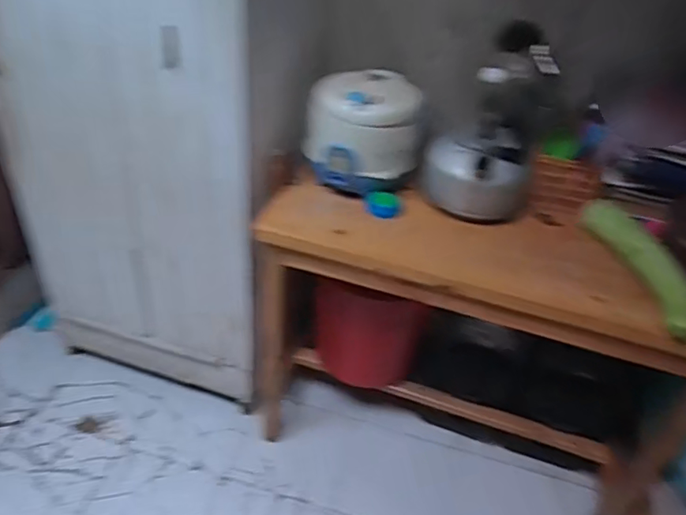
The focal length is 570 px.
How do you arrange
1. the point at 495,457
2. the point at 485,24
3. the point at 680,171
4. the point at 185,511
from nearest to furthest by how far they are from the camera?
the point at 680,171, the point at 485,24, the point at 185,511, the point at 495,457

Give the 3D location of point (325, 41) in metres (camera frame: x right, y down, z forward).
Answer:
(-0.043, -0.529, 1.388)

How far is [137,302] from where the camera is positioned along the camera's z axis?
1582 millimetres

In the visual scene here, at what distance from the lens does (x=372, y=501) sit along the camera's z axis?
5.270 ft

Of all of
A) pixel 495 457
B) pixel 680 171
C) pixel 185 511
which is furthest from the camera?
pixel 495 457

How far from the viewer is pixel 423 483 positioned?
1.663 m

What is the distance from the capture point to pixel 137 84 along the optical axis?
114.0 centimetres

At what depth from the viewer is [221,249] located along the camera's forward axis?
142.0cm

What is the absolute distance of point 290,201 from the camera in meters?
1.179

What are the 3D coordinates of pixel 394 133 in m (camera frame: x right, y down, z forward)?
(0.113, -0.275, 1.251)

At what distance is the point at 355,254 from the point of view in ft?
3.883

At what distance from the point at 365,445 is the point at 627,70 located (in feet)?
3.869

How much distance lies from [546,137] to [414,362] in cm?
72.3

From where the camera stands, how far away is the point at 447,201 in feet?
4.168

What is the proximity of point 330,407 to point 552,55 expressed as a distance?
1121 mm

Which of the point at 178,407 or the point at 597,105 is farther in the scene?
the point at 178,407

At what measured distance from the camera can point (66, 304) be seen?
169.8cm

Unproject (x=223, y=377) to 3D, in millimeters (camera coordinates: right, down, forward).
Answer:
(-351, 352, 1664)

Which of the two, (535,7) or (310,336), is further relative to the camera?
(310,336)

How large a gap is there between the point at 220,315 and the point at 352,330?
37.2cm

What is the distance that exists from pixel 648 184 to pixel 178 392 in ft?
4.727

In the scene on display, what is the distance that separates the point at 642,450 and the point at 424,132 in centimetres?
99.9

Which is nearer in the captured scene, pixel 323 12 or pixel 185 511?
pixel 323 12
